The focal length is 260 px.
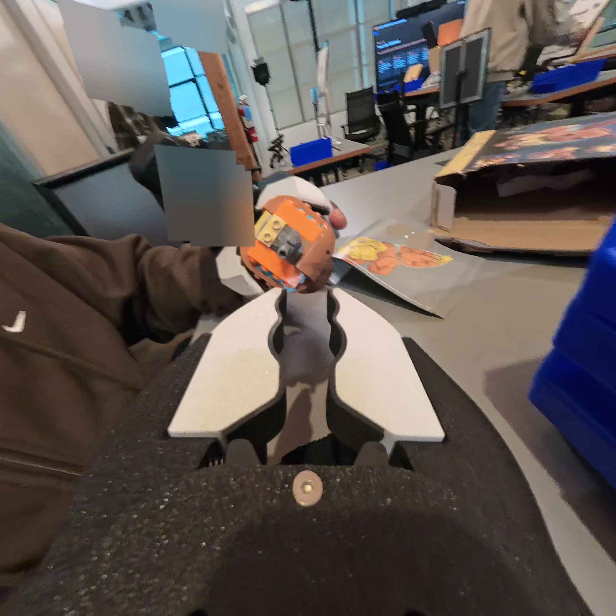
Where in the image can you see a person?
(493, 40)

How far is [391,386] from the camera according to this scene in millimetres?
76

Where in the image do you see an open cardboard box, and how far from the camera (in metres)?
(520, 213), 0.382 metres

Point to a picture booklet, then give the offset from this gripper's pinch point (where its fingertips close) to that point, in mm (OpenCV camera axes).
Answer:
[400, 266], offset (111, -41, 166)

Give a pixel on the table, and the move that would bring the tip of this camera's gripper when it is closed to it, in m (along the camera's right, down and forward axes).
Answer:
[500,333], offset (0.174, 0.032, 0.090)

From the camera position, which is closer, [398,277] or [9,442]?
[9,442]

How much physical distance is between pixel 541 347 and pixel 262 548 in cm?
26.4

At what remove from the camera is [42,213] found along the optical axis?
1838 mm

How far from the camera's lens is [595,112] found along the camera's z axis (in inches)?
125.86

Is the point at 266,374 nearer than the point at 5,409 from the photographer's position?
Yes

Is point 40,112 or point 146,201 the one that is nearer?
point 146,201

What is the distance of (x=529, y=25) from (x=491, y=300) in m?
2.42

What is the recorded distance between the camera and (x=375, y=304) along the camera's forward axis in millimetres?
304

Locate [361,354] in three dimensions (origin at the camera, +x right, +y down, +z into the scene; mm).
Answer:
(18, 16, 87)

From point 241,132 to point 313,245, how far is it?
304.8 cm

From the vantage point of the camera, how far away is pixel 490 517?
5.0cm

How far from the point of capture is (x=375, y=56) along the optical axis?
4685 millimetres

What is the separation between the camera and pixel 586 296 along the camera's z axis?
109 mm

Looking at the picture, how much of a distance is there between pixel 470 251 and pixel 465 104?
191.3 centimetres

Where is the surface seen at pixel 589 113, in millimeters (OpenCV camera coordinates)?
(3578, -2472, 3288)

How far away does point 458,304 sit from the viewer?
0.27m
